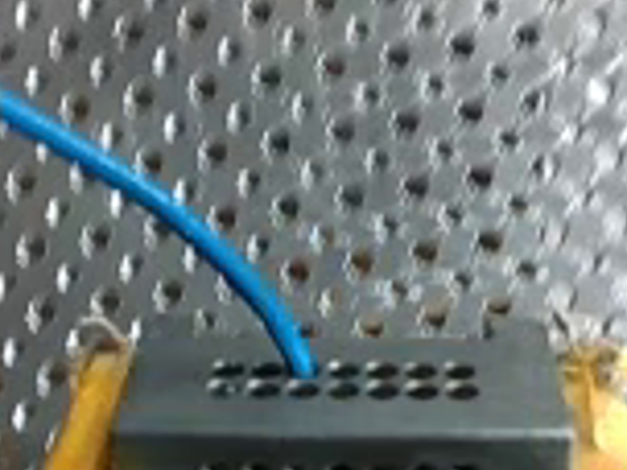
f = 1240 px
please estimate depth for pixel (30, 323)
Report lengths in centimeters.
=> 40.7 centimeters
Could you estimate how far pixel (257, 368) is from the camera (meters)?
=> 0.122 meters
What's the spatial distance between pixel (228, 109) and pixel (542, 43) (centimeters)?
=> 10.3 centimeters
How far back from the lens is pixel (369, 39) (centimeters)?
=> 40.5 centimeters
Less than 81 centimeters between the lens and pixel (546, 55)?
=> Yes
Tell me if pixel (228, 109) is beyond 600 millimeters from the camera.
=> No
